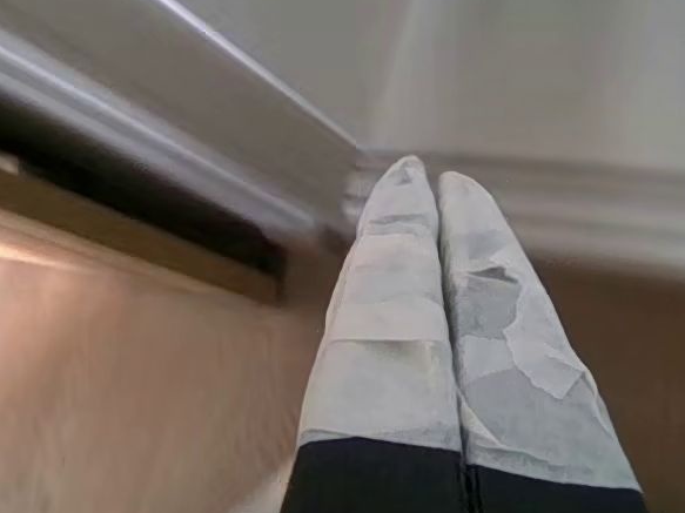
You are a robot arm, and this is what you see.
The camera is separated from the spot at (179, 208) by 1031 millimeters.
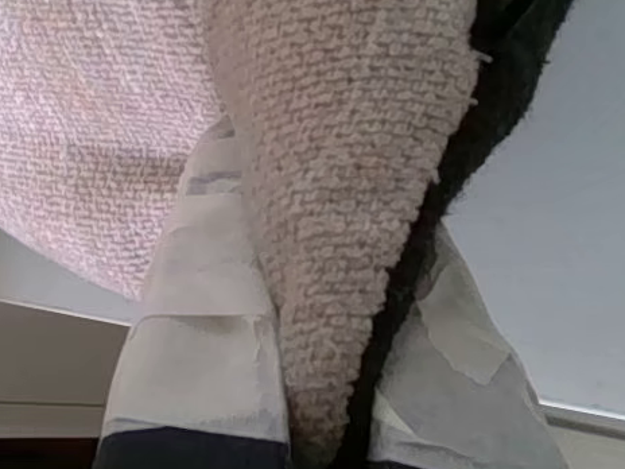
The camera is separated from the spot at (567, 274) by 646 millimeters.
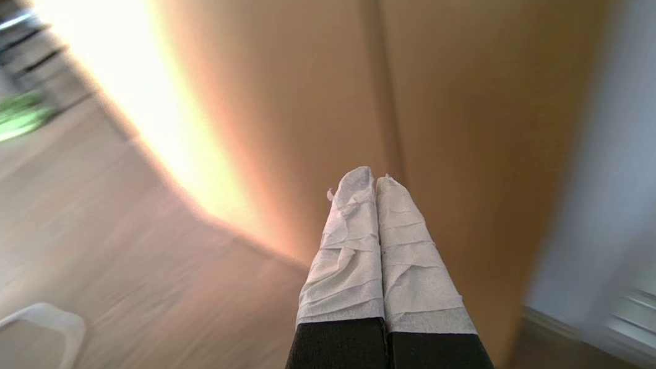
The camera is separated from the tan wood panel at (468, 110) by 326 millimeters.
